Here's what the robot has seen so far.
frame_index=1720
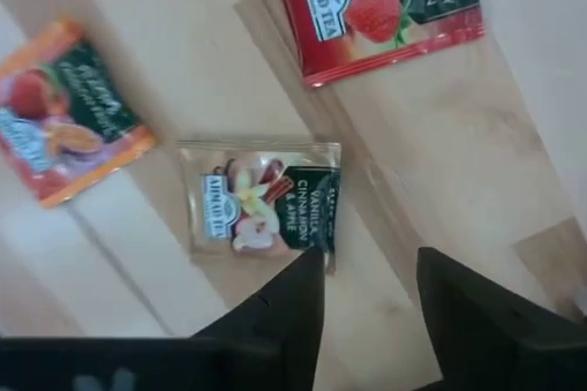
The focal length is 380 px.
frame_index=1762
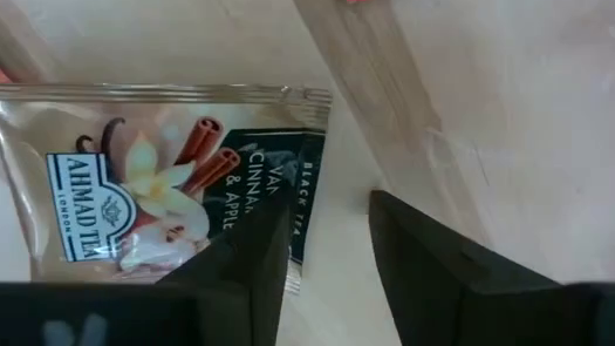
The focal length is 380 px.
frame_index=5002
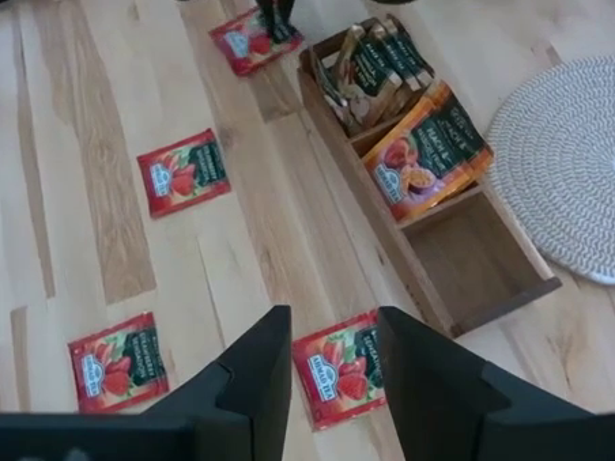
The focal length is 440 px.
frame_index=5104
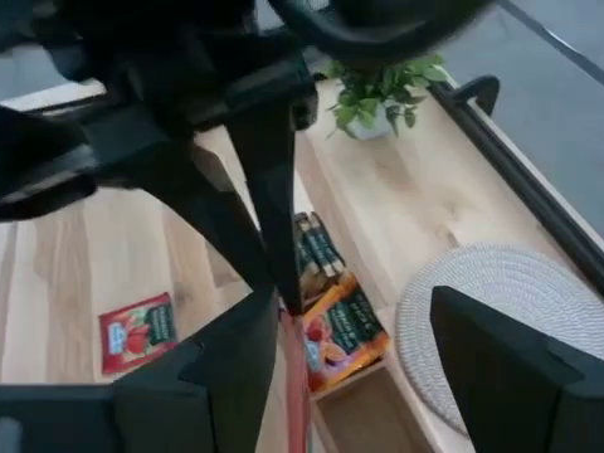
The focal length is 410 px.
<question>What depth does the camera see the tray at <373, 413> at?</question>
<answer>About 340 millimetres</answer>
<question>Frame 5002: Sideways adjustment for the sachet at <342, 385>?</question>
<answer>26 millimetres to the right</answer>
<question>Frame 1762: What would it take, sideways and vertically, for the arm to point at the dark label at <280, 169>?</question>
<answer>13 millimetres to the left, 18 millimetres up</answer>
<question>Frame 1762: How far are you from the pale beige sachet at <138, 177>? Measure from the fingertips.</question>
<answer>About 52 millimetres</answer>
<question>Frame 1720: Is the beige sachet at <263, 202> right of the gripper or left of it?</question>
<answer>Left</answer>
